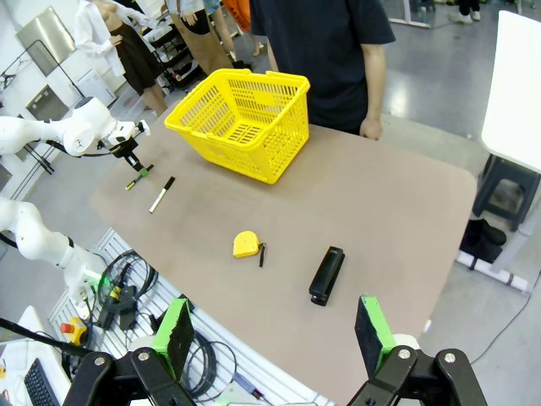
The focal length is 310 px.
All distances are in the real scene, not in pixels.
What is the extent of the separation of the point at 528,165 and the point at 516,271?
0.94 meters

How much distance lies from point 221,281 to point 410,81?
2.34 metres

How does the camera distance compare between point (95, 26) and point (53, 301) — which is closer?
point (95, 26)

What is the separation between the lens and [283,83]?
0.75 metres

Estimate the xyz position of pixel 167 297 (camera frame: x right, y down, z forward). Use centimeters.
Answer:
(-31.8, 26.9, 89.1)

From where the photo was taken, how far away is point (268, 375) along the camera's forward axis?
67.6 cm

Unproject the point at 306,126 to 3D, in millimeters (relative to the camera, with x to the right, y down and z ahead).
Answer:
(95, -222, 785)

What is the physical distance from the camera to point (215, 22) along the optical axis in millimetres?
2548

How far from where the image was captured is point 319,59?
838 mm

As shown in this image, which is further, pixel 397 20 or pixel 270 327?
pixel 397 20

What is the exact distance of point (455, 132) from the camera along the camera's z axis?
1820mm

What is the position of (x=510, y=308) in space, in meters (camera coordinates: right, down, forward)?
(1.186, 0.481, 1.120)

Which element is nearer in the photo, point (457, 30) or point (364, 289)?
point (364, 289)

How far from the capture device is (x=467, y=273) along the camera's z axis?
1.30m

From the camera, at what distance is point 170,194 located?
0.92m

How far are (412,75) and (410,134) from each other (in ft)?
2.46

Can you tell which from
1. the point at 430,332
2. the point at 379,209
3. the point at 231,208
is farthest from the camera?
the point at 430,332

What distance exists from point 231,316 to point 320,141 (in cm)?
52.0

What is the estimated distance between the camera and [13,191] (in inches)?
129.47

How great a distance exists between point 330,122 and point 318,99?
9.4cm

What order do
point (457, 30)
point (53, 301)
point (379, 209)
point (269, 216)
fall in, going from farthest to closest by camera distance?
point (457, 30)
point (53, 301)
point (269, 216)
point (379, 209)

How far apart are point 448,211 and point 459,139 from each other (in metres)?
1.56

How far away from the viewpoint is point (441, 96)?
2.03 meters
